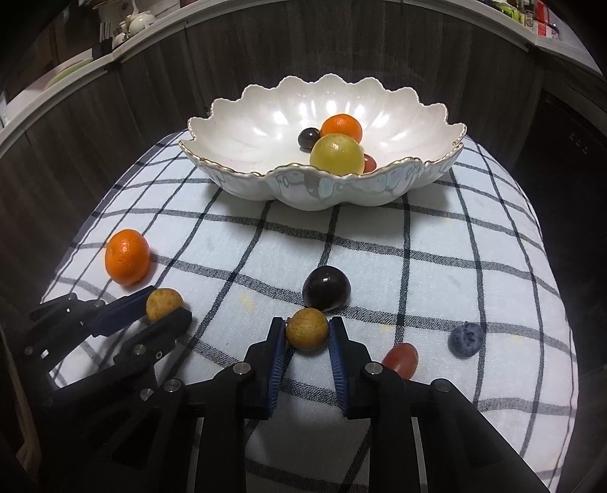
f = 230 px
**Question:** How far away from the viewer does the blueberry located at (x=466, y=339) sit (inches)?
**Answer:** Approximately 4.2 inches.

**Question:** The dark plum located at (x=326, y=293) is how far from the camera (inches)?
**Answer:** Approximately 5.0 inches.

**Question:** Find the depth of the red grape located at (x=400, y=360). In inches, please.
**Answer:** Approximately 4.1 inches.

